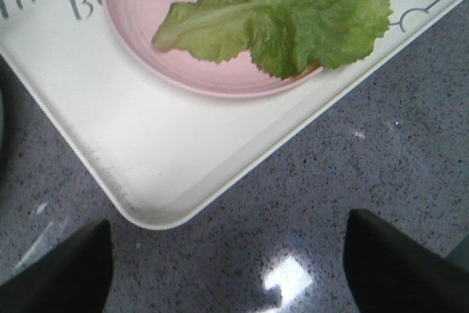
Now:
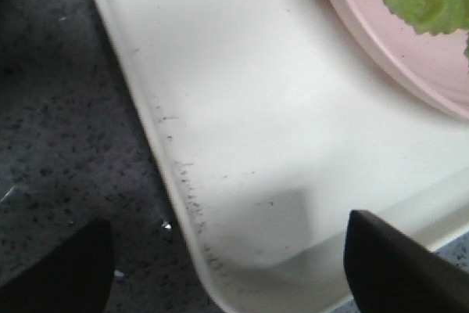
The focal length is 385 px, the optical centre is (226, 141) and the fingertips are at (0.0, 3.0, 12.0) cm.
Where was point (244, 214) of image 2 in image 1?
[147, 182]
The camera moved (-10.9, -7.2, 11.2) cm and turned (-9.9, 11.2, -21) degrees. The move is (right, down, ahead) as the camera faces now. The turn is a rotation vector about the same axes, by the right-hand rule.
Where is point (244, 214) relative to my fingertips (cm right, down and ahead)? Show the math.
Same point in image 1: (147, 182)
Lens distortion: small
With the camera's turn undone = (147, 182) rotated by (9.9, -11.2, 21) degrees = (67, 70)
Parallax in x = 67 - 244 = -177 px
Pixels from centre = 67 - 226 = -159 px
Depth = (focal length × move right - pixels from centre × move ahead) / parallax = (385 × (-10.9) - (-159) × 11.2) / (-177) = (-4196.5 - (-1780.8)) / (-177) = -2415.7 / (-177) = 13.6 cm
Right of the camera = (x - centre x) × depth / focal length = (244 - 226) × 13.6 / 385 = 0.6 cm
Down from the camera = (y - centre y) × depth / focal length = (214 - 141) × 13.6 / 385 = 2.6 cm
From the fingertips = (right, down, depth) - fingertips = (0.6, 2.6, 13.6) - (0.0, 3.0, 12.0) = (0.6, -0.4, 1.6) cm
Is that point where the fingertips would close? no
